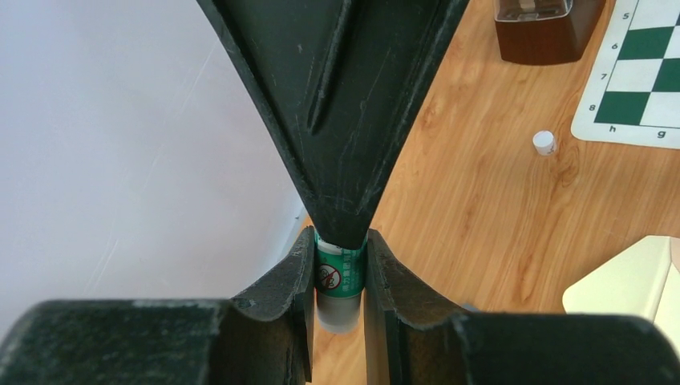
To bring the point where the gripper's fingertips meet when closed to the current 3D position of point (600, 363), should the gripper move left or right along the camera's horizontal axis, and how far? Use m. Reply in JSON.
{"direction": "right", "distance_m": 0.025}

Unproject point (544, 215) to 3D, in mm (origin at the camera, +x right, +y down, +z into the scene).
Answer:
(206, 20, 358)

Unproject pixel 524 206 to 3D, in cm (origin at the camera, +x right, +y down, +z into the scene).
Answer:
(19.3, 1.1, 37.3)

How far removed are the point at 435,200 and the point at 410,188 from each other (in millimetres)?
41

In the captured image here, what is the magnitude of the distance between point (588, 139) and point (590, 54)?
0.108 metres

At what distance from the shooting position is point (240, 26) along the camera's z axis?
8.3cm

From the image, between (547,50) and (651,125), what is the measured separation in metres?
0.135

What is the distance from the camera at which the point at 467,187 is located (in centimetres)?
42.1

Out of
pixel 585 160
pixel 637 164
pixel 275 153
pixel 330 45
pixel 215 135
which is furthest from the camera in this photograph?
pixel 275 153

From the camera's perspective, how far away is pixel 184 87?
1.427 feet

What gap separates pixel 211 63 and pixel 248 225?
0.239 metres

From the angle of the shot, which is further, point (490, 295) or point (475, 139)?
point (475, 139)

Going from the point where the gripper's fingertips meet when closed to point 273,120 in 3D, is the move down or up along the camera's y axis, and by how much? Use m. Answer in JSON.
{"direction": "up", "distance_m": 0.037}

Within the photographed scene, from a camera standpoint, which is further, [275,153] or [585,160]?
[275,153]

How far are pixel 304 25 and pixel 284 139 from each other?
2.9 cm

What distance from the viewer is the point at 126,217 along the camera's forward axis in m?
0.425

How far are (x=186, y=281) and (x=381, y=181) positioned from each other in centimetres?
48.4

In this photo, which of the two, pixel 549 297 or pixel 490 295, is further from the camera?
pixel 490 295

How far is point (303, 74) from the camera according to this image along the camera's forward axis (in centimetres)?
8.7

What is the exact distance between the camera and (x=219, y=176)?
49.4cm

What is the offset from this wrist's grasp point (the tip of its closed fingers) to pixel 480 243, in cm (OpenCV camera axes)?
(15.2, 3.6, 23.9)

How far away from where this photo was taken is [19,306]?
37.5cm

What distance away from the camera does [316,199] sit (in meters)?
0.098

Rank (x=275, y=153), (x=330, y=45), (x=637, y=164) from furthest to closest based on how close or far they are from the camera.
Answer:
(x=275, y=153) > (x=637, y=164) > (x=330, y=45)

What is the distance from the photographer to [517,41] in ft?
1.327

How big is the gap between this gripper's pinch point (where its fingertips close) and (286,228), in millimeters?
459

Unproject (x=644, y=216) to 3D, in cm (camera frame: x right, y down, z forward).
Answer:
(26.7, 1.8, 30.7)
